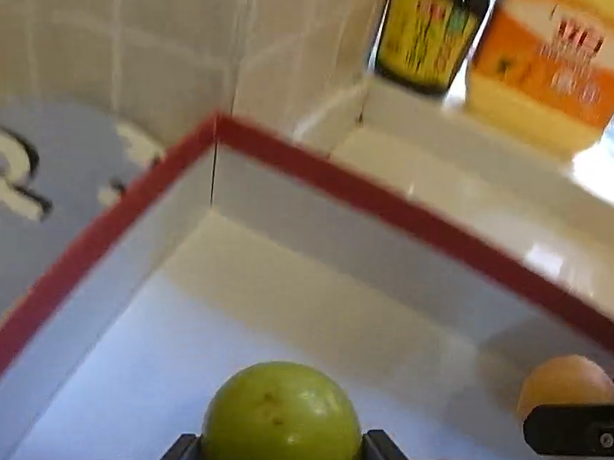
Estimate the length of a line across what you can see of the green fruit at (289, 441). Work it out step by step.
Physical size ≈ 4.1 cm
Edge pixels: (201, 441), (360, 441)
Size in the image = 360 − 201 = 159 px
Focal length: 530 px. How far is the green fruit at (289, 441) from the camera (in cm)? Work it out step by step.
Distance = focal length × physical size ÷ size in the image = 530 × 4.1 ÷ 159 = 13.7 cm
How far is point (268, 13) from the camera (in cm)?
24.3
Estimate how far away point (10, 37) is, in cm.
28.9
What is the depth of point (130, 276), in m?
0.24
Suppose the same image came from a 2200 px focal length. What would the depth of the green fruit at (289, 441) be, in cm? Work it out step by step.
Distance = focal length × physical size ÷ size in the image = 2200 × 4.1 ÷ 159 = 56.7 cm
